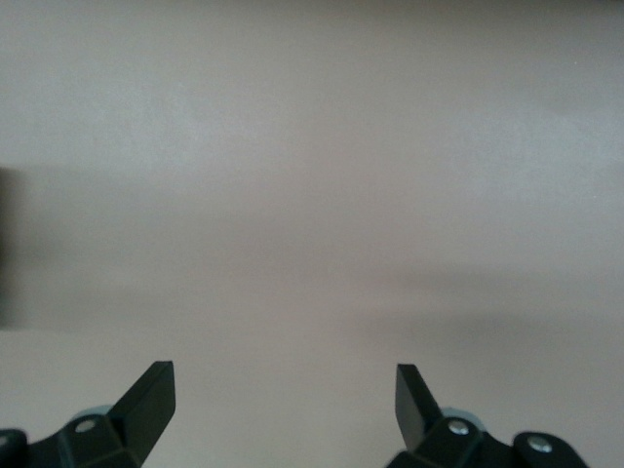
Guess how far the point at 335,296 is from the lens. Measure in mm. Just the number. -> 572
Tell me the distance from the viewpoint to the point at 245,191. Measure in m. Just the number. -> 0.554
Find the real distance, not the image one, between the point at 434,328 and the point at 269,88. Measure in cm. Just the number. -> 43.1
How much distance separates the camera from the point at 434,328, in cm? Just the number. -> 57.6
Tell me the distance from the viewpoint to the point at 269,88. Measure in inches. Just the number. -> 21.1
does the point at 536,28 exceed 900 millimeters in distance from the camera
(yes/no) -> no
